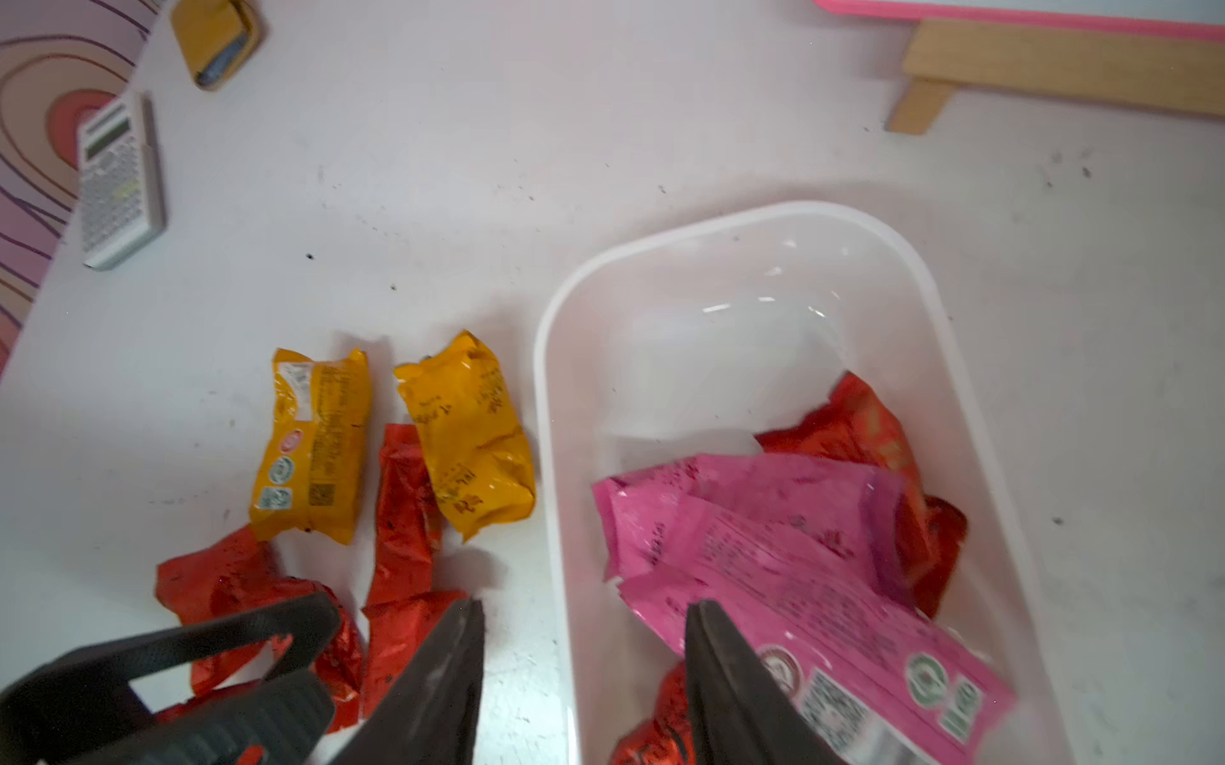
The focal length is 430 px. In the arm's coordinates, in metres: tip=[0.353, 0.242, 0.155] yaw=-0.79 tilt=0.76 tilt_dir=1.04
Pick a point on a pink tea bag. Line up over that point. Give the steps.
Pink tea bag: at (887, 686)
Going straight down, the gripper lands at: (646, 573)
Error right in the image ≈ 0.079 m
Error up in the image ≈ -0.028 m
Image right, in the arm's axes = (cos(yaw), sin(yaw)) = (cos(-0.79), sin(-0.79)) = (0.704, -0.710)
Image up, in the arm's axes = (-sin(yaw), cos(yaw)) = (0.710, 0.704)
Move = error right · image right + error up · image up = 0.079 · (0.704, -0.710) + (-0.028) · (0.710, 0.704) = (0.036, -0.076) m
Target = tip + move = (0.353, 0.242) + (0.036, -0.076) = (0.389, 0.166) m
Distance to move = √(0.036² + (-0.076)²) = 0.084 m
Already lined up (within 0.02 m)? 0.084 ≥ 0.02, so no
